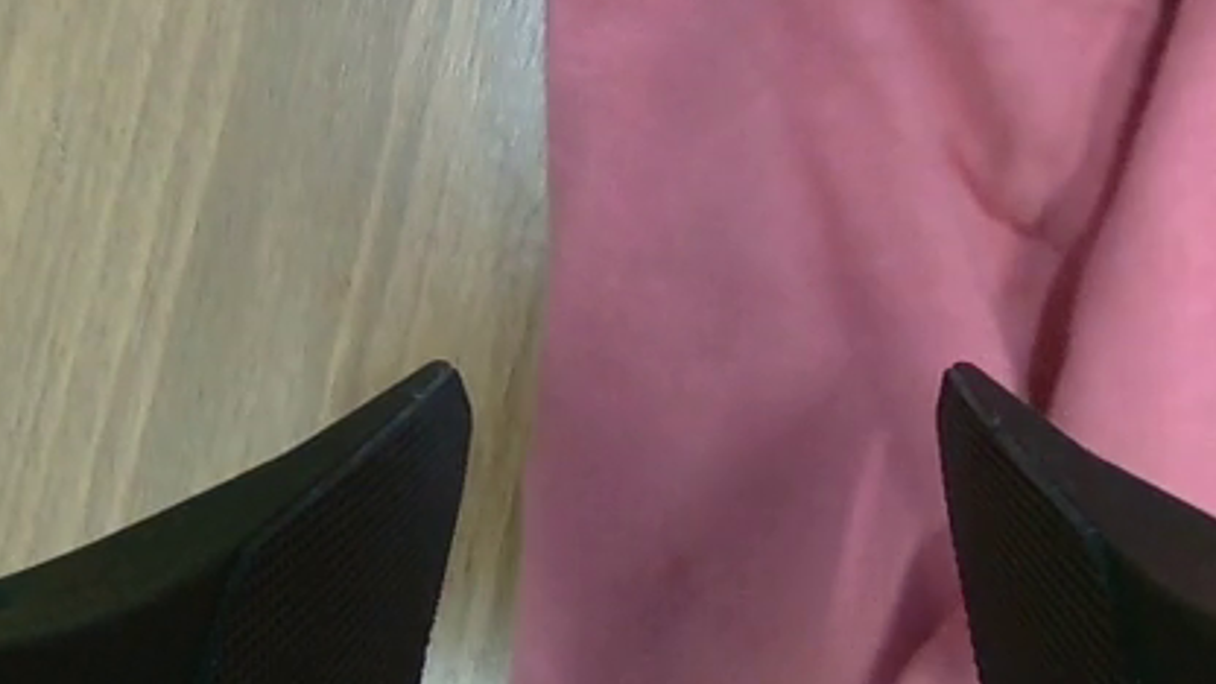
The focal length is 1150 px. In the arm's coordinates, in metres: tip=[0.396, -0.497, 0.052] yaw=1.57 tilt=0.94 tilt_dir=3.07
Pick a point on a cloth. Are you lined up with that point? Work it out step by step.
Cloth: at (1141, 21)
Going straight down, the gripper lands at: (691, 382)
Gap right in the picture ≈ 0.068 m
Gap up in the picture ≈ 0.054 m
Picture right, in the arm's axes = (cos(yaw), sin(yaw)) = (cos(1.57), sin(1.57)) = (0.001, 1.000)
Picture up, in the arm's axes = (-sin(yaw), cos(yaw)) = (-1.000, 0.001)
Move = gap right × picture right + gap up × picture up = 0.068 × (0.001, 1.000) + 0.054 × (-1.000, 0.001) = (-0.054, 0.068) m
Target = tip + move = (0.396, -0.497) + (-0.054, 0.068) = (0.342, -0.429) m
Distance to move = √((-0.054)² + 0.068²) = 0.087 m
Lined up (within 0.02 m)? 0.087 ≥ 0.02, so no
